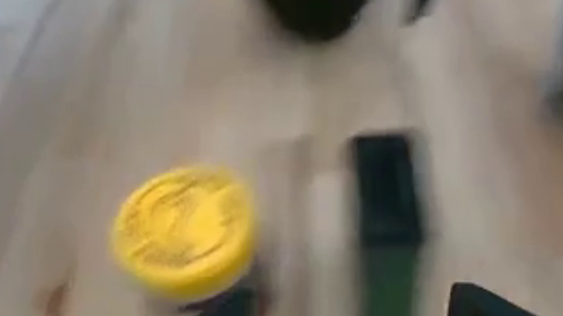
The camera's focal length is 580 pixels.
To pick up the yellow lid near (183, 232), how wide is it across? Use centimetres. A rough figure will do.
5
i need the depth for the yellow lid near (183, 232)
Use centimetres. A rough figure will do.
19
